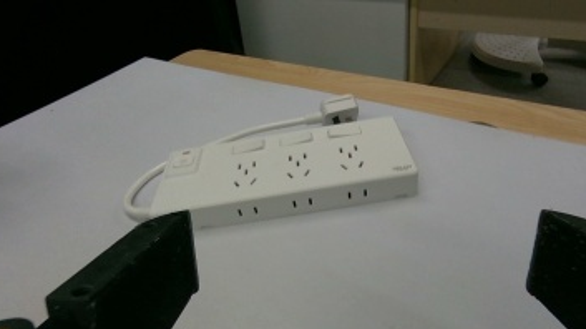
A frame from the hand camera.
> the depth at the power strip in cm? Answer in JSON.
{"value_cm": 29.3}
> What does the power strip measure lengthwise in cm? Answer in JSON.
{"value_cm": 21.0}
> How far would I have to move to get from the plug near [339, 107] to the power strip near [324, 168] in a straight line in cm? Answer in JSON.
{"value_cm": 8.6}
